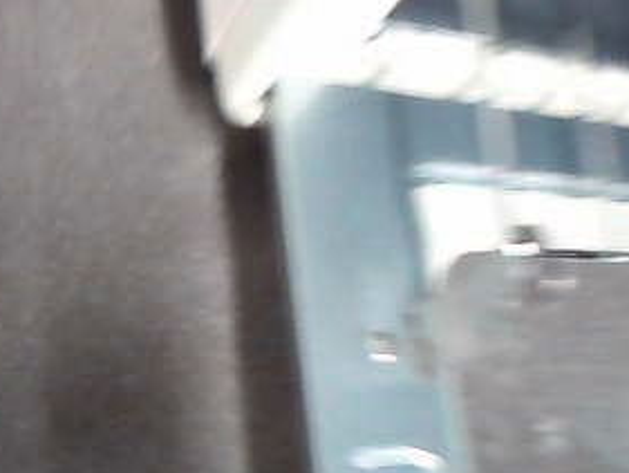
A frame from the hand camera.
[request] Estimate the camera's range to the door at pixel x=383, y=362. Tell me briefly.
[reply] The door at pixel x=383, y=362 sits 7.8 in from the camera.
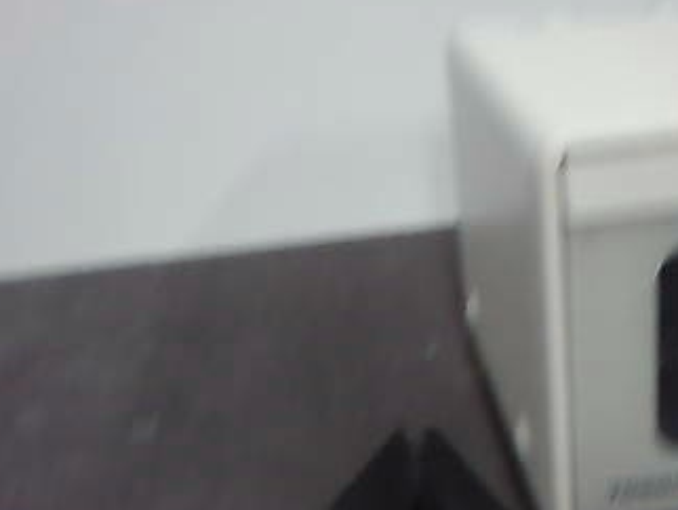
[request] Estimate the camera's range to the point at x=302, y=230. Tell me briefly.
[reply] The point at x=302, y=230 sits 31.1 in from the camera.
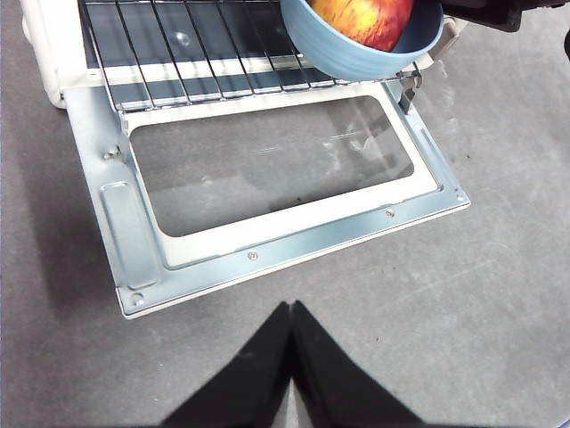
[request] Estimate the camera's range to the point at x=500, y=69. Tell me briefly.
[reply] The point at x=500, y=69 sits 21.4 in from the camera.
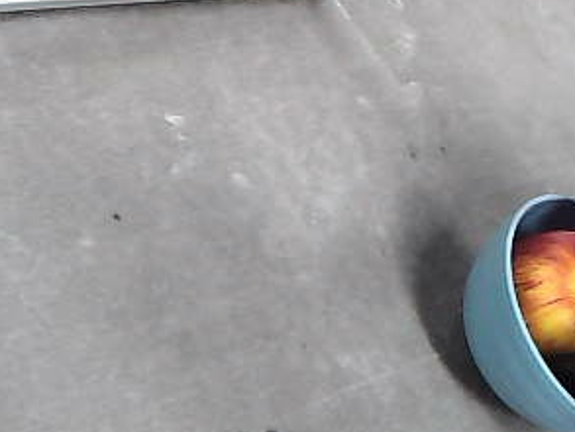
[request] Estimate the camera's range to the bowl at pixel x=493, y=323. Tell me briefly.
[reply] The bowl at pixel x=493, y=323 sits 15.6 in from the camera.
